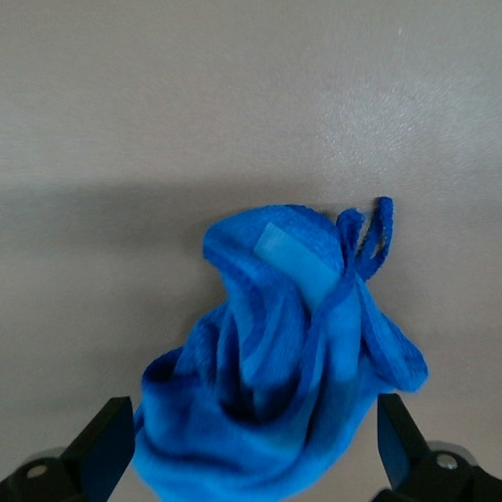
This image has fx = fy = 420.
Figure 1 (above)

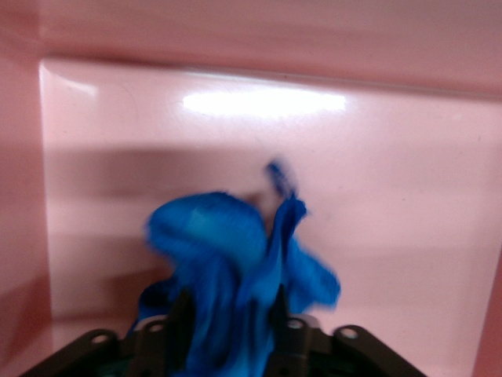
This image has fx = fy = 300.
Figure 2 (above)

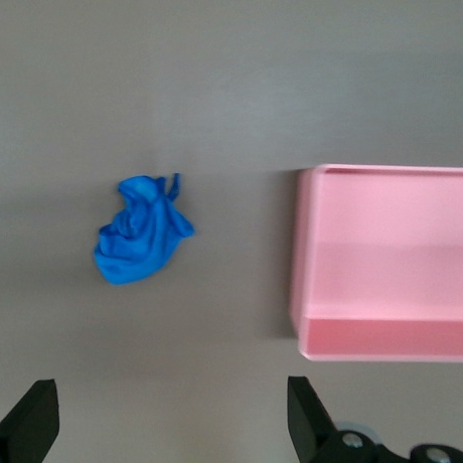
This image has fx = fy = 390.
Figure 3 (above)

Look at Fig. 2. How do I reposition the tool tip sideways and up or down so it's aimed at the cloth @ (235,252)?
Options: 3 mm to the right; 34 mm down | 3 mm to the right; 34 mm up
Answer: 3 mm to the right; 34 mm up
